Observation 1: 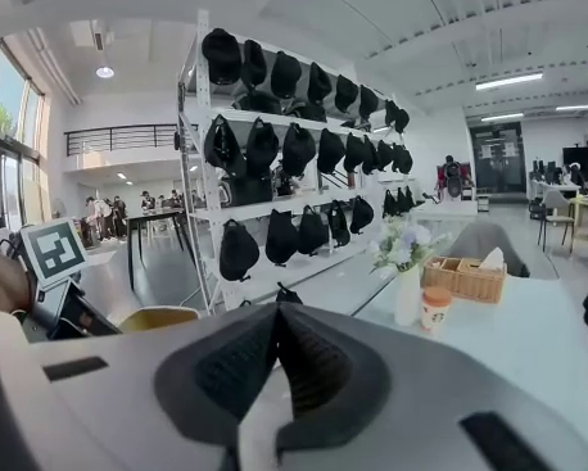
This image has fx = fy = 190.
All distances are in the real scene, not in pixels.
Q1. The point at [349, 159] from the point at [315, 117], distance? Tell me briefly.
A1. Best guess: 39.0 centimeters.

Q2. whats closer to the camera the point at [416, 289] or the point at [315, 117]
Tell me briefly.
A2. I'd say the point at [416, 289].

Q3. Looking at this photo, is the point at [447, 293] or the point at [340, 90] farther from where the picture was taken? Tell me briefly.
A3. Probably the point at [340, 90].

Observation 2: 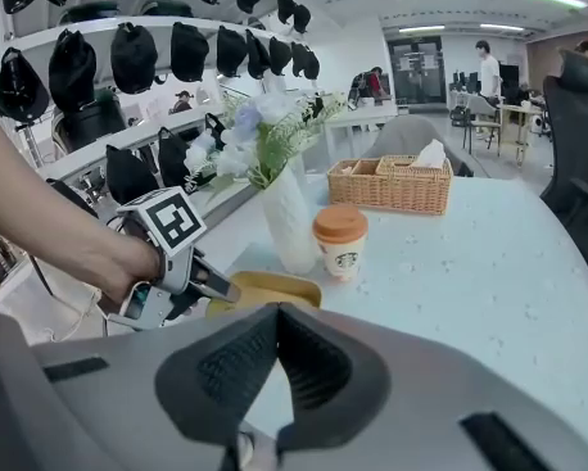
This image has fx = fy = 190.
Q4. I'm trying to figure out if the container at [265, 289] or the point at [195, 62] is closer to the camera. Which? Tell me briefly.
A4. Pretty sure it's the container at [265, 289].

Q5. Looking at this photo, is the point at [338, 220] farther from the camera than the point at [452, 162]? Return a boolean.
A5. false

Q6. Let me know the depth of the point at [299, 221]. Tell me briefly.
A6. Roughly 30.6 centimeters.

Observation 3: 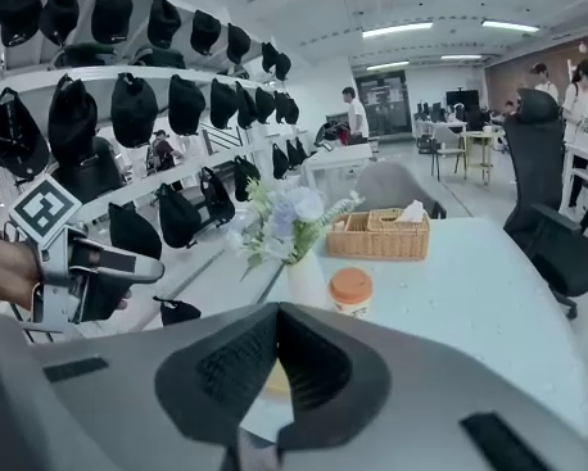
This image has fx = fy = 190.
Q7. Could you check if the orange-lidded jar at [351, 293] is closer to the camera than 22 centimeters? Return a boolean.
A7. false

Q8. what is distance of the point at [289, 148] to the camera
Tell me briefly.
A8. I'd estimate 154.4 centimeters.

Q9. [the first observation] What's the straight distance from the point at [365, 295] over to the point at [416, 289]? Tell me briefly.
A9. roughly 115.7 centimeters

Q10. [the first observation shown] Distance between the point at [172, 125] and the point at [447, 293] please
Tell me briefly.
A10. About 759.3 centimeters.

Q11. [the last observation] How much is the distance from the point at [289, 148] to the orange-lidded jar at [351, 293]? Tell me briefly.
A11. That's roughly 147.1 centimeters.

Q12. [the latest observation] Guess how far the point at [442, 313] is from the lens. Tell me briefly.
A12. That's 37.4 centimeters.

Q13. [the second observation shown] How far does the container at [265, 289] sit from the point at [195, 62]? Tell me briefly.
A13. approx 86.8 centimeters

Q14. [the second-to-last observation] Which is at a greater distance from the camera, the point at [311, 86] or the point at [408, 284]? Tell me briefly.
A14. The point at [311, 86] is further.

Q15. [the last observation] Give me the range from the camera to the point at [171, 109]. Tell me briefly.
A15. It's about 58.2 centimeters away.

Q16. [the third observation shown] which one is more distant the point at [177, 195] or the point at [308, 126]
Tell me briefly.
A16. The point at [308, 126] sits farther back.

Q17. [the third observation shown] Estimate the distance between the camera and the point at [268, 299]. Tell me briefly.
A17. Its depth is about 51.7 centimeters.

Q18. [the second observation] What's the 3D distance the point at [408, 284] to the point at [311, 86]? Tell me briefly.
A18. It's about 184.7 centimeters.

